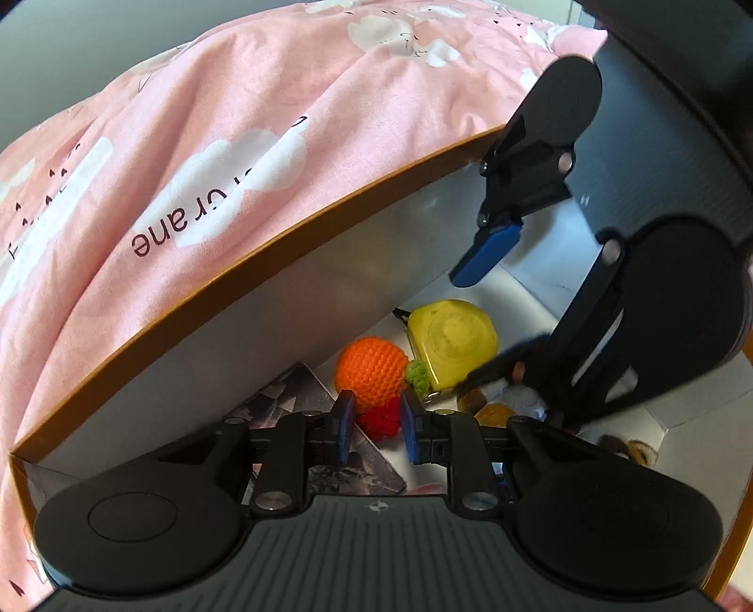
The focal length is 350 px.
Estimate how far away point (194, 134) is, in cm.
24.3
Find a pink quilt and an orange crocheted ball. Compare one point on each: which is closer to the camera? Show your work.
Pink quilt: pixel (218, 143), depth ≈ 23.7 cm
Orange crocheted ball: pixel (370, 368), depth ≈ 16.5 cm
Comparison: 16.5 < 23.7
Closer: orange crocheted ball
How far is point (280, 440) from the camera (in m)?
0.090
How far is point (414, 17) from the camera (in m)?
0.564
